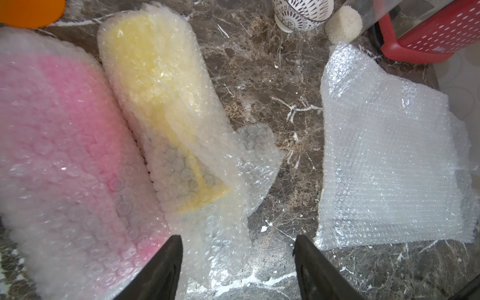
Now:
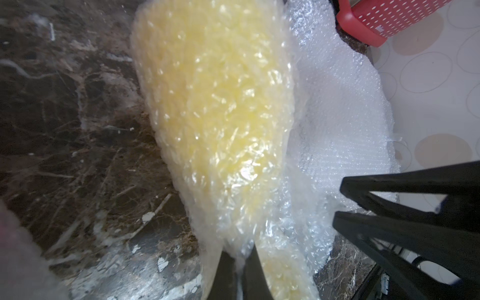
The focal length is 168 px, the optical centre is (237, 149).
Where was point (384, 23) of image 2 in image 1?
[443, 44]
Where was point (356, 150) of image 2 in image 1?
[405, 182]
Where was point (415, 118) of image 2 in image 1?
out of view
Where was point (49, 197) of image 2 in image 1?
hidden
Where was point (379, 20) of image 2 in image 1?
[435, 44]
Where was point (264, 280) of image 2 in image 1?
moved
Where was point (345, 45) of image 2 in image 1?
[391, 79]
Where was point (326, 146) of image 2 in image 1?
[364, 180]
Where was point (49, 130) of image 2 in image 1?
hidden
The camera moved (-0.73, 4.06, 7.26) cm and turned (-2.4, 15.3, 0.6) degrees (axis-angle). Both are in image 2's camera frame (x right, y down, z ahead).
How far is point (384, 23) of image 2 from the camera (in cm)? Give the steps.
Same point in image 1: (443, 44)
Lens distortion: small, but non-square pixels can throw off triangulation
Estimated depth ≈ 40.4 cm
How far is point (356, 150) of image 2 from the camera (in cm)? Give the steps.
Same point in image 1: (405, 182)
Lens distortion: small
With the camera's turn undone = (405, 182) rotated by (2.4, -15.3, -0.6) degrees = (332, 168)
Disparity in x = 332 - 356 = -24 px
Pixels from centre = 332 - 237 = 95 px
Depth = (focal length * move right - pixels from centre * move ahead) / disparity = (168 * (-0.73) - 95 * 7.26) / (-24) = (-122.64 - 689.7) / (-24) = -812.34 / (-24) = 33.8 cm
